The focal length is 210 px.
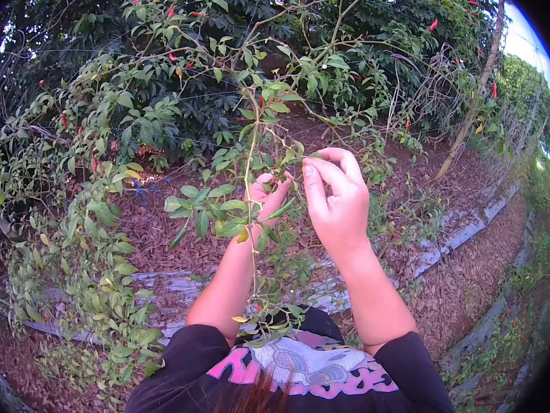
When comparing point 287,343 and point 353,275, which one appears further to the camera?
point 287,343

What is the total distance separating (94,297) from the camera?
7.81 inches

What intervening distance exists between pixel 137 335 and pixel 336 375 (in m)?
0.255

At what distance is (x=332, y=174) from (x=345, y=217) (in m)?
0.049

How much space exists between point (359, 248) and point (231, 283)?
0.213 meters

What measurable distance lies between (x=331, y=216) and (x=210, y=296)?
245mm

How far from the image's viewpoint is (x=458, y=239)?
1.693m

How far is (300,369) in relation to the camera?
0.221 meters

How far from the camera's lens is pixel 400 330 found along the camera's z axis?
0.248 metres

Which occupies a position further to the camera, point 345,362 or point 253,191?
point 253,191

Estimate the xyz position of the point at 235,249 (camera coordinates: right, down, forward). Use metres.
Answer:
(-0.065, 0.072, 0.343)

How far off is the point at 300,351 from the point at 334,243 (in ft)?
0.635

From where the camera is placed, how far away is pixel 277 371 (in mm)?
210

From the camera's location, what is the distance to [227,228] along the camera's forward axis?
228mm

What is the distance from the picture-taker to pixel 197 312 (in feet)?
1.046

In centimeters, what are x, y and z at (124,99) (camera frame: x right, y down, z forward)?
(-21.5, -15.7, 21.8)

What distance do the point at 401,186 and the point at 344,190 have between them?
8.542 feet

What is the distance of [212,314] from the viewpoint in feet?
1.030

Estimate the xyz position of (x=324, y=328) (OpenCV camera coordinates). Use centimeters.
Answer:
(13.2, 31.3, 46.8)

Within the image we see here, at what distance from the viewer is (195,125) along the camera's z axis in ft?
6.676
